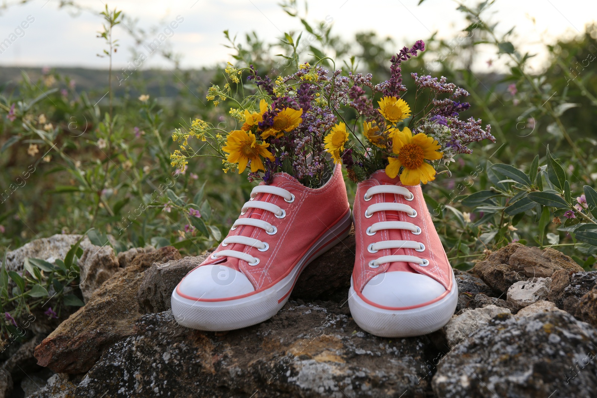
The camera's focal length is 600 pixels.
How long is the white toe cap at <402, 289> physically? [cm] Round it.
7
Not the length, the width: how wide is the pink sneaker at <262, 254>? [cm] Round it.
9
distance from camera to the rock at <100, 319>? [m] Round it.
0.64
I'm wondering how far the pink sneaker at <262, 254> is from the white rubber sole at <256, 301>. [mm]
51
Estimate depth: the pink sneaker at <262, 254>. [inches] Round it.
23
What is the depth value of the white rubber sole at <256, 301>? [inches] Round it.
22
